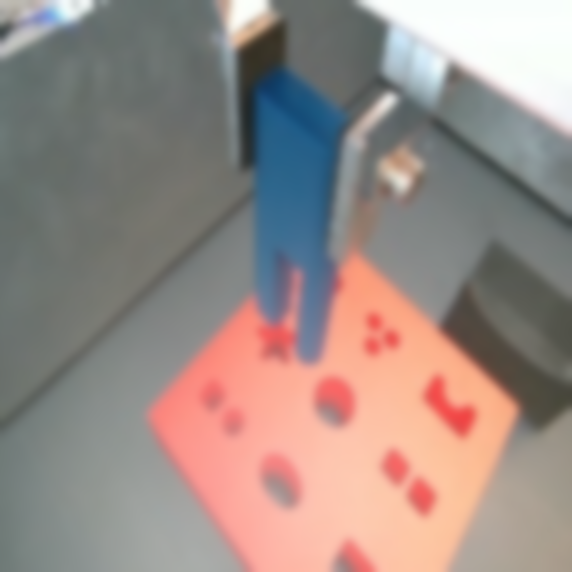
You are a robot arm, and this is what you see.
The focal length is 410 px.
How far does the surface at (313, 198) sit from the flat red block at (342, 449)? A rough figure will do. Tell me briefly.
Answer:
They're about 242 millimetres apart.
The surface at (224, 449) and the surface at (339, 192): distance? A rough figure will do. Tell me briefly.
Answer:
252 millimetres
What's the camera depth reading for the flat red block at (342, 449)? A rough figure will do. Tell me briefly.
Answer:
The camera is 341 millimetres from the flat red block at (342, 449).
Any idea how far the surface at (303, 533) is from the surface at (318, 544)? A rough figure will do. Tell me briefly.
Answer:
approx 13 millimetres
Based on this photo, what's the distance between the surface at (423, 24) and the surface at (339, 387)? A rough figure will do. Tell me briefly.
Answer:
Best guess: 320 millimetres.
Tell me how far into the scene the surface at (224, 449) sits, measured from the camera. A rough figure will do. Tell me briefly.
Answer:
The camera is 334 millimetres from the surface at (224, 449).
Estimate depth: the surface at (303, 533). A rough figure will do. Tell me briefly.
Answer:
Around 312 millimetres.
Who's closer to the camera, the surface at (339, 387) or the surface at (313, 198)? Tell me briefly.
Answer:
The closer one is the surface at (313, 198).
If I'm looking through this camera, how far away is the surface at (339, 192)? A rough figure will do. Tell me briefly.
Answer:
Somewhere near 123 millimetres.
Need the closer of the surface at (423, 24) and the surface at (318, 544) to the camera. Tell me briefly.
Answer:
The surface at (423, 24), by the look of it.
